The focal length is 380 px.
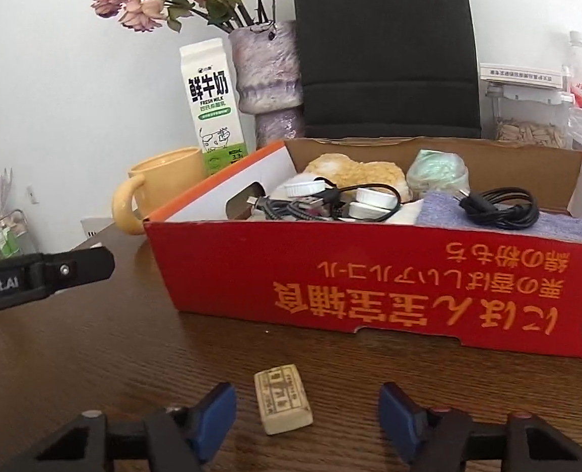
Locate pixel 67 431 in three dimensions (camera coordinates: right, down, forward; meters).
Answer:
(-0.054, 0.044, 0.068)

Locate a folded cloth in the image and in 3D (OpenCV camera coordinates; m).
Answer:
[579, 224], at (0.199, -0.018, 0.205)

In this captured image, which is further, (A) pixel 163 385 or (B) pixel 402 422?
(A) pixel 163 385

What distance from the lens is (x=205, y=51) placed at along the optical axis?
0.539 metres

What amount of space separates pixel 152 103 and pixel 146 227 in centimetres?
72.2

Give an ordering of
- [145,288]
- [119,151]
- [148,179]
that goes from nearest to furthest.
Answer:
[145,288], [148,179], [119,151]

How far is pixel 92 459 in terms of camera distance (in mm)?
59

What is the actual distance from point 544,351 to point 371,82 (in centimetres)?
43.2

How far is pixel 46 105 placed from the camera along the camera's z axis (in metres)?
1.035

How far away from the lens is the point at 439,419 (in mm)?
82

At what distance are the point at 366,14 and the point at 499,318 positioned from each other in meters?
0.455

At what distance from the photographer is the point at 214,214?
0.947 ft

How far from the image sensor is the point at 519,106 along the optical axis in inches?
15.48

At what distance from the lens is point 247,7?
0.551 meters

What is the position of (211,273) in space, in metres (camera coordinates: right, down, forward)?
(-0.048, 0.022, 0.222)

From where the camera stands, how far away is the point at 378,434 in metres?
0.142

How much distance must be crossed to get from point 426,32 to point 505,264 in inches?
15.79

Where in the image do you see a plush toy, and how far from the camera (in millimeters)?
(358,171), 322 millimeters

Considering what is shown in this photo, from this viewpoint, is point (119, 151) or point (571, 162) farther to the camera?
point (119, 151)
